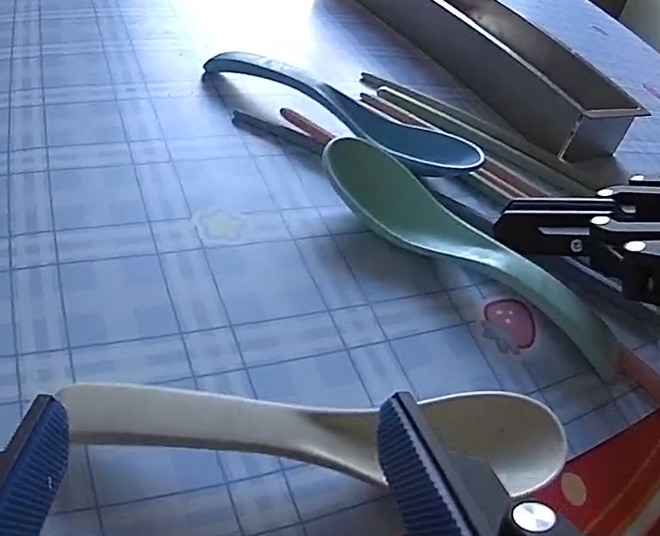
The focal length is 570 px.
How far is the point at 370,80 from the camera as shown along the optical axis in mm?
324

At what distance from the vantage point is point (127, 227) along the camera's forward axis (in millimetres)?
196

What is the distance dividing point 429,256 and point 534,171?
0.12 meters

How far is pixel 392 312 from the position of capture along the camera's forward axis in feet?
0.67

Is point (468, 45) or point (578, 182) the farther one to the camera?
point (468, 45)

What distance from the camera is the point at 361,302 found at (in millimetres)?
204

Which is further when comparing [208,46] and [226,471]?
[208,46]

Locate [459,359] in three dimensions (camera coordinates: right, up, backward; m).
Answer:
(0.046, -0.032, -0.199)

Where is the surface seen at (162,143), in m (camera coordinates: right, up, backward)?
(-0.071, 0.054, -0.234)

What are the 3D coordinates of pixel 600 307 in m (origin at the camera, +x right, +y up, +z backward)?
(0.126, -0.018, -0.244)

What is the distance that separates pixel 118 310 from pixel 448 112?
0.23m

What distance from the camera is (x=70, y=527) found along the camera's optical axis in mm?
122

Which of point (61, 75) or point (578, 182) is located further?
point (578, 182)

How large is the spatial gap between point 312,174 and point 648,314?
175mm

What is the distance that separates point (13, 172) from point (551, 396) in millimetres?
224

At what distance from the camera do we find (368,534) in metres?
0.15

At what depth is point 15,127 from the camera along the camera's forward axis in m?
0.22

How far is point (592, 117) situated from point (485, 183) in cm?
8.7

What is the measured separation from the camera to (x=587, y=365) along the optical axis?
216mm

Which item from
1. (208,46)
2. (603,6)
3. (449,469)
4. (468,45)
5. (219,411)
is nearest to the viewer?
(449,469)

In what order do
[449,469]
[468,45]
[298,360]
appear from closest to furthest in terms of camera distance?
[449,469] → [298,360] → [468,45]

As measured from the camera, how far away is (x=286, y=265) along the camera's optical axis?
206mm

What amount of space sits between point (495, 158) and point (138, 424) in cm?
24.4
